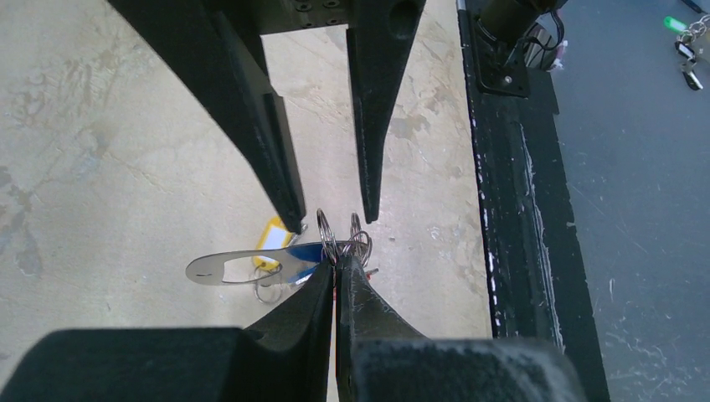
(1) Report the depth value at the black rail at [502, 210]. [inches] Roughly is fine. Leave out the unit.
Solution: 15
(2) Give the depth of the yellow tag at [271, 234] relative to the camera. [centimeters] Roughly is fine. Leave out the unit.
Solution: 30
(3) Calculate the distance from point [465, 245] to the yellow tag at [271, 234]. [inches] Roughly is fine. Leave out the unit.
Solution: 7
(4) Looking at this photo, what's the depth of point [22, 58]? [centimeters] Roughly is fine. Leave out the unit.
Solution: 30
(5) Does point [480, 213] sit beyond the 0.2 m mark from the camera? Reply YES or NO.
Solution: YES
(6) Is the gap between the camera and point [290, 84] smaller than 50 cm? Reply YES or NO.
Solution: YES
